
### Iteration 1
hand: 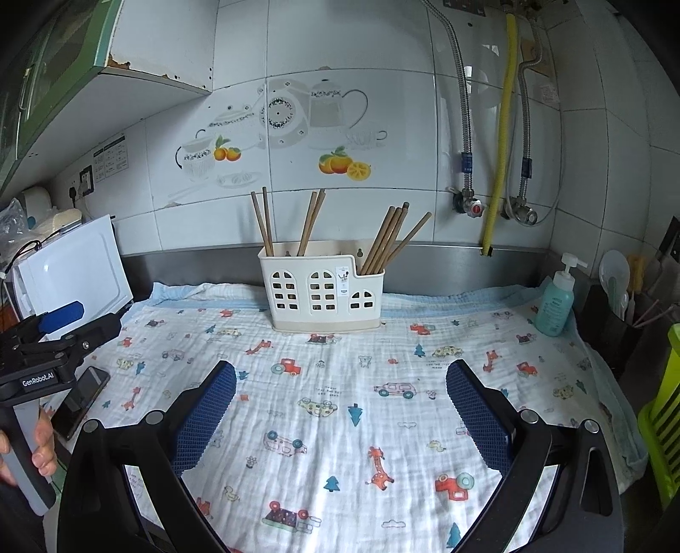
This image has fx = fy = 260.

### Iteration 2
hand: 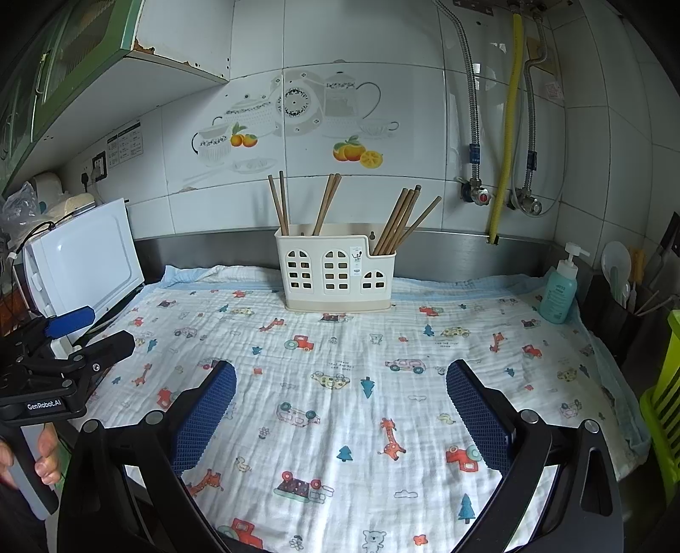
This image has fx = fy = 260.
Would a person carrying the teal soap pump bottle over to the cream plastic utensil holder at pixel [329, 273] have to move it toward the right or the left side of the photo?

left

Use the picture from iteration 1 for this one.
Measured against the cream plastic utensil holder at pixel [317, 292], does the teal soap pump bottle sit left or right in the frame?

right

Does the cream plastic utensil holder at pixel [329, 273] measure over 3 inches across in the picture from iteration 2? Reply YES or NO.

YES.

